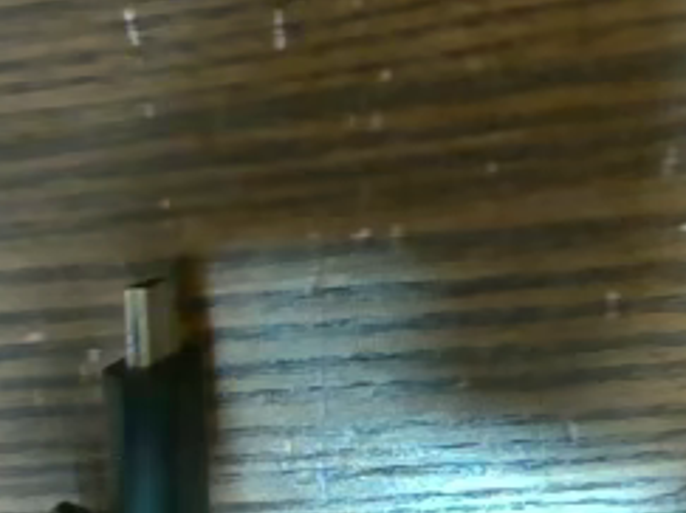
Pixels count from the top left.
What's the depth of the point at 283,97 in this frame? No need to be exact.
~0.08 m.
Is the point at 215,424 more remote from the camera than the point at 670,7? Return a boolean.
True
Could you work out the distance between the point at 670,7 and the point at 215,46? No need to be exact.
~0.04 m.
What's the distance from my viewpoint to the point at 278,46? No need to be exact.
~0.08 m.
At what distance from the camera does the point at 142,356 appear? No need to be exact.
~0.09 m.
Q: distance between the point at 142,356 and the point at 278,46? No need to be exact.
~0.03 m.
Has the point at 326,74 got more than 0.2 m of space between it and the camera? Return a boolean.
False
